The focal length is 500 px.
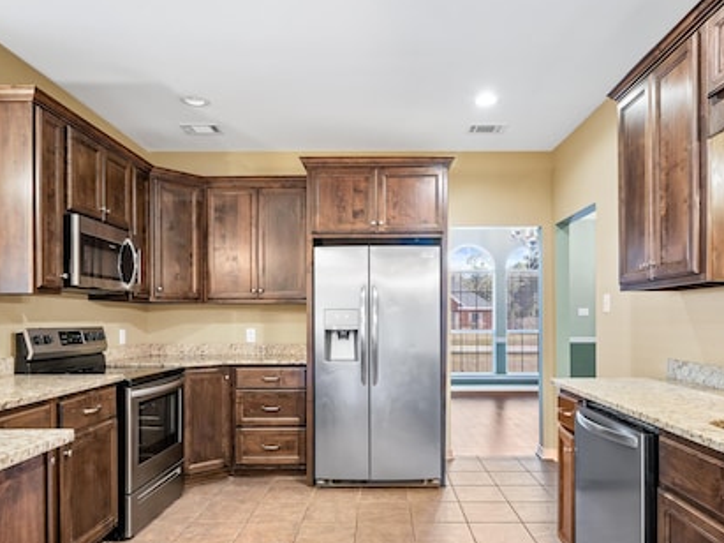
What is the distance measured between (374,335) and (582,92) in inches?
84.1

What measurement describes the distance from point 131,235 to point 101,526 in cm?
191

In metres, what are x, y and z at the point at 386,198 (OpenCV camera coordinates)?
(0.19, -0.51, 3.70)

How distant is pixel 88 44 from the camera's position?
9.53 ft

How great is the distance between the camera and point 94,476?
256 cm

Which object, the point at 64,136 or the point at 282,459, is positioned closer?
the point at 64,136

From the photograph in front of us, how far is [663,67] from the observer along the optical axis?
86.3 inches

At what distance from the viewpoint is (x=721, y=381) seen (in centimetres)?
220

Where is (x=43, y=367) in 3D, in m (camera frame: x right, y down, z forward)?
(-1.80, 0.55, 2.86)

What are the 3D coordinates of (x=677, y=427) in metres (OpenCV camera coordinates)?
(0.98, 0.49, 1.50)

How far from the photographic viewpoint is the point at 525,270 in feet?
28.6

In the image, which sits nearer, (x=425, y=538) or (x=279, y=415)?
(x=425, y=538)

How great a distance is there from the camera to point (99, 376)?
2.81m

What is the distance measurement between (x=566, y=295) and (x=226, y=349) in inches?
117

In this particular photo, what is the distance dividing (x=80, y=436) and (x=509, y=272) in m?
7.46

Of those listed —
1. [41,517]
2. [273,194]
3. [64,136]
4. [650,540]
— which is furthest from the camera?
[273,194]

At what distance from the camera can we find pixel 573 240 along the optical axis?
6081 mm

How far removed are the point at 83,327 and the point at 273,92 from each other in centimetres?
203

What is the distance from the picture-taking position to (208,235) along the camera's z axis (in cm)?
422

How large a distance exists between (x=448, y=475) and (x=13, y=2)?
3888 mm

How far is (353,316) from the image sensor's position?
11.8 feet

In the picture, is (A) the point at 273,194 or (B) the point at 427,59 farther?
(A) the point at 273,194

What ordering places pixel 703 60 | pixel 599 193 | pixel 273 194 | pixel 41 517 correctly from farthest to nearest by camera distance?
pixel 273 194 > pixel 599 193 > pixel 703 60 > pixel 41 517
